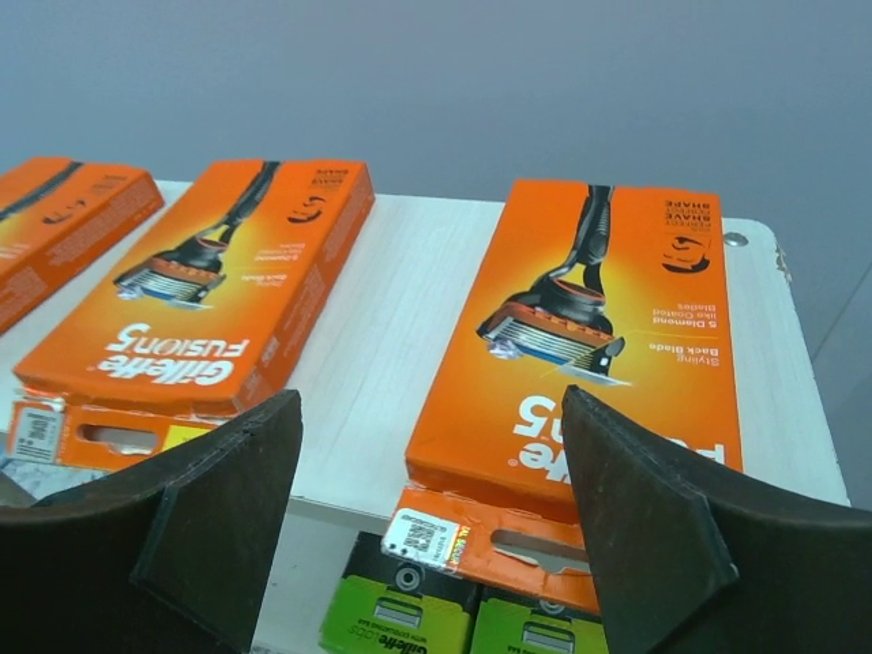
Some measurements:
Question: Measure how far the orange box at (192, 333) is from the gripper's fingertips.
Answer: The gap is 12.4 centimetres.

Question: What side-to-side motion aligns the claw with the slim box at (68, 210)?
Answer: That's 20.9 centimetres to the left.

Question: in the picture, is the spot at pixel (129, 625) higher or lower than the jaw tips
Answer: The spot at pixel (129, 625) is lower in the picture.

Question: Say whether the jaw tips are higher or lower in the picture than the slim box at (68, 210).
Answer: The jaw tips are lower in the picture.

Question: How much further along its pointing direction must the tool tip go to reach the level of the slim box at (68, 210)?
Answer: 16.5 centimetres from the fingertips.

